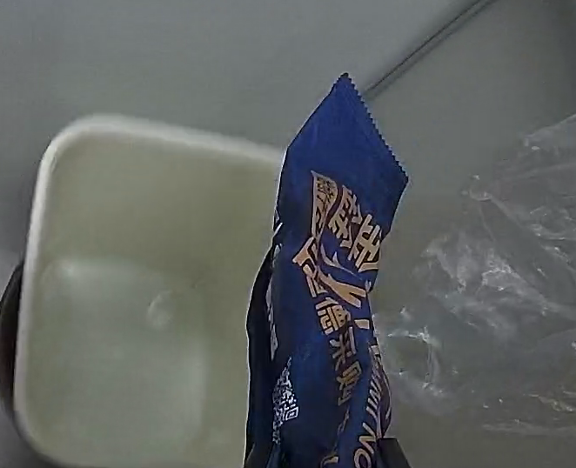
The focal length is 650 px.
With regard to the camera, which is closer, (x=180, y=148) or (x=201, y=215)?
(x=180, y=148)

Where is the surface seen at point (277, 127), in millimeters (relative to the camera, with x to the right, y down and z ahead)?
(-9, -88, 520)

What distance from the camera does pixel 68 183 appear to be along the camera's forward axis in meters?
0.432

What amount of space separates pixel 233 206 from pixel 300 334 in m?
0.376

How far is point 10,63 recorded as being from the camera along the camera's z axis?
0.394 meters

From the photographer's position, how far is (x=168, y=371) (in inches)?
23.54

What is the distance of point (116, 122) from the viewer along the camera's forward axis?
16.02 inches

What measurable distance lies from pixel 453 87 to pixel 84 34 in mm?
234

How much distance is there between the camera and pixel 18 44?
377 millimetres

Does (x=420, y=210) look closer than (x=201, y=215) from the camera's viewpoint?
Yes

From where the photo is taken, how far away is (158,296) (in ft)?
2.010

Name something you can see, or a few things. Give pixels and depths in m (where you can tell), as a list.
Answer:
- blue noodle wrapper [330, 281]
- open white trash bin [129, 307]: 0.597 m

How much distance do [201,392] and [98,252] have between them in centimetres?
16.7

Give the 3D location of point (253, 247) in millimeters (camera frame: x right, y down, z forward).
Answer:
(-29, 11, 544)

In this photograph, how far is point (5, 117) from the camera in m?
0.461

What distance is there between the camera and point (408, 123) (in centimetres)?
42.7

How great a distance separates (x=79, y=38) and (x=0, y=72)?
0.230ft
